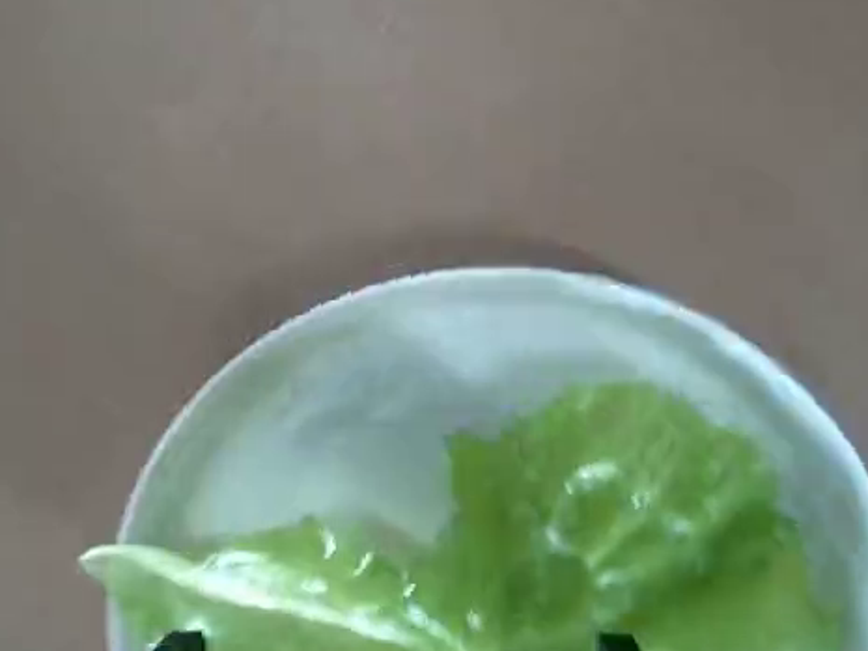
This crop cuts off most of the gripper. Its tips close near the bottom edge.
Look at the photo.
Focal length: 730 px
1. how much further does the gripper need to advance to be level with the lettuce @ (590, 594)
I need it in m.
0.014 metres
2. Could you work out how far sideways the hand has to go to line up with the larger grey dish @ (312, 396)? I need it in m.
0.023 metres left
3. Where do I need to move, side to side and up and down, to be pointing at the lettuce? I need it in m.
0.042 metres right; 0.007 metres up
